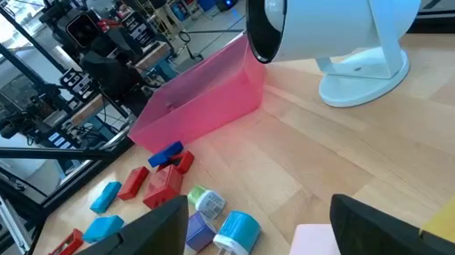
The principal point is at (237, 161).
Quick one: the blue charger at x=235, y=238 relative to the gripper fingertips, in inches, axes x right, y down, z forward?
[-0.5, 2.0, 5.6]
